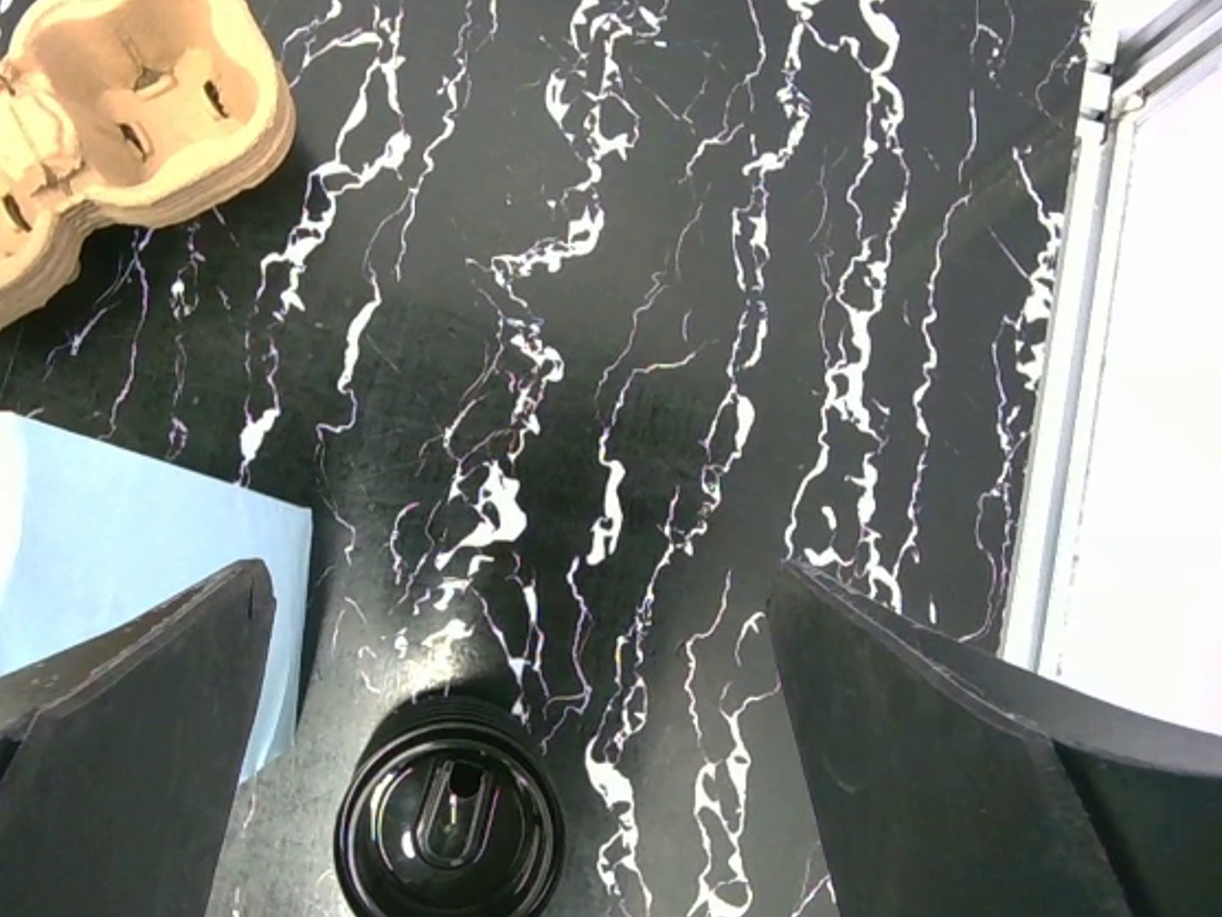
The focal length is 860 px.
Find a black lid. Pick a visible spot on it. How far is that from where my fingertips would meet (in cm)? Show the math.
Where the fingertips would meet: pixel (518, 582), depth ≈ 14.9 cm
Black lid: pixel (448, 832), depth ≈ 34.2 cm
Forward = object depth - fingertip depth = 34.2 - 14.9 = 19.3 cm
Right of the fingertips ≈ -3.0 cm
Down from the fingertips ≈ 12.6 cm
Total distance = sqrt(forward^2 + right^2 + down^2) = sqrt(19.3^2 + (-3.0)^2 + 12.6^2) = 23.2 cm
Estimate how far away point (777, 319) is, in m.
0.442
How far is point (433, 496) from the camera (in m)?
0.422
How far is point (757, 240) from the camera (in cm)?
44.7
